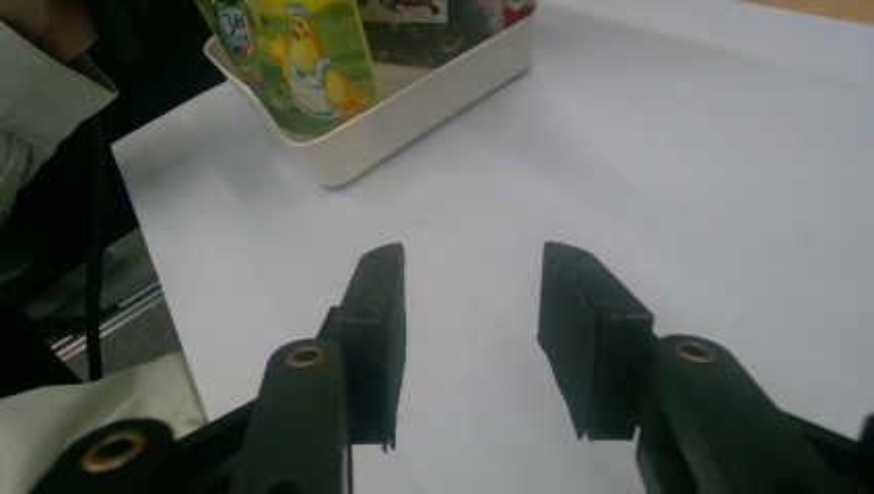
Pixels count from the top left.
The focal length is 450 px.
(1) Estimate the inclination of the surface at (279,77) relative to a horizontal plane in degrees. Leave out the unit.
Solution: 75
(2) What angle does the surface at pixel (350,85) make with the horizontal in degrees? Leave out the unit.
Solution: 79
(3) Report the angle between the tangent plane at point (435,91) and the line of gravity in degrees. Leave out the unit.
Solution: 5
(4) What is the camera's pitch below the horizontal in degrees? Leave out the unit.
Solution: 49
